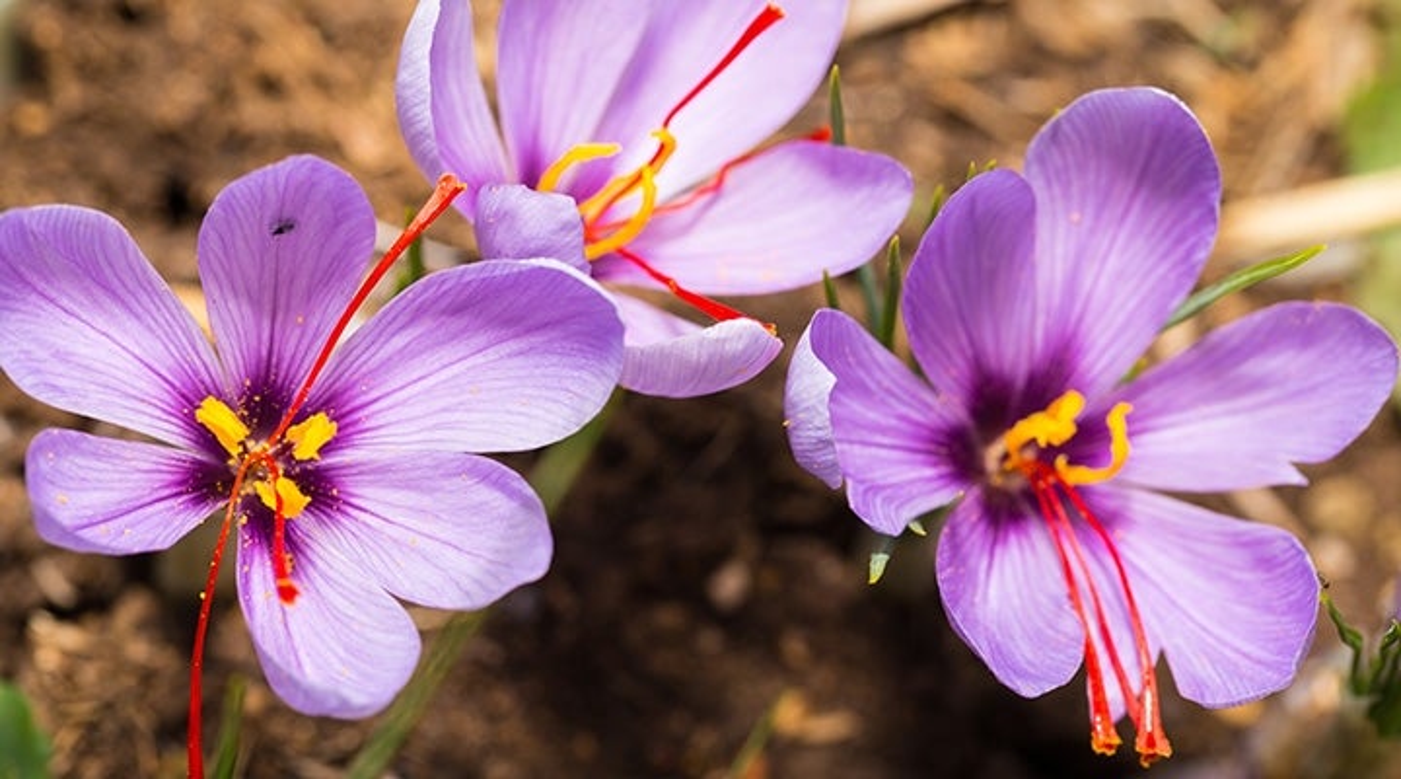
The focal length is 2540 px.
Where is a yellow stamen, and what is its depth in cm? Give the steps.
Position in the image: (1063, 433)
Opposite edges: (1003, 437), (1127, 441)
Apparent size = sqrt((1127 - 1003)**2 + (441 - 437)**2) = 124 px
Real size ~ 1.4 cm
Distance from the camera = focal length * real size / apparent size = 2540 * 1.4 / 124 = 28.7 cm
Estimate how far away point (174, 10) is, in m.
0.376
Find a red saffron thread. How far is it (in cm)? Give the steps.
Position in the image: (1096, 692)
Opposite edges: (1049, 466), (1150, 762)
Apparent size = sqrt((1150 - 1049)**2 + (762 - 466)**2) = 313 px
Real size ~ 3.3 cm
Distance from the camera = focal length * real size / apparent size = 2540 * 3.3 / 313 = 26.8 cm
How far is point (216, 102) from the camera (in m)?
0.371
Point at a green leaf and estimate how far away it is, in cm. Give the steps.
Position in the image: (1240, 283)
Opposite edges: (1164, 326), (1322, 246)
Apparent size = sqrt((1322 - 1164)**2 + (326 - 246)**2) = 177 px
Real size ~ 1.9 cm
Distance from the camera = focal length * real size / apparent size = 2540 * 1.9 / 177 = 27.3 cm
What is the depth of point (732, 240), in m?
0.290
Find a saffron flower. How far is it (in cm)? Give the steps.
Position in the image: (1090, 421)
Opposite edges: (1038, 135), (1166, 754)
Apparent size = sqrt((1166 - 1038)**2 + (754 - 135)**2) = 632 px
Real size ~ 7.0 cm
Distance from the camera = focal length * real size / apparent size = 2540 * 7.0 / 632 = 28.1 cm
